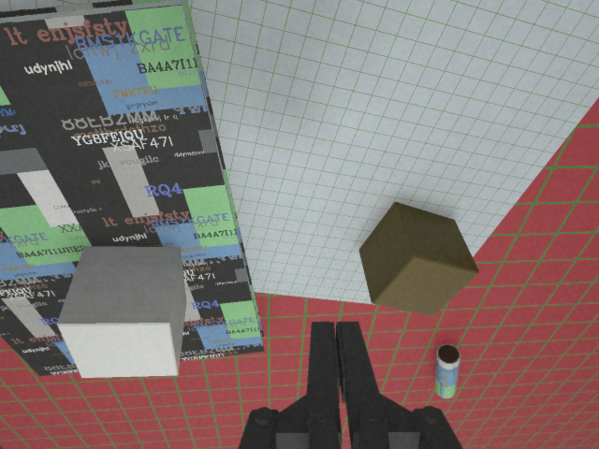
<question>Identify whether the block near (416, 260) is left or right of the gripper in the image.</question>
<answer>right</answer>
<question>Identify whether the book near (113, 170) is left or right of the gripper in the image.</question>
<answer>left</answer>
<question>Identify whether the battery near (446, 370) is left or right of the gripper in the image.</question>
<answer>right</answer>
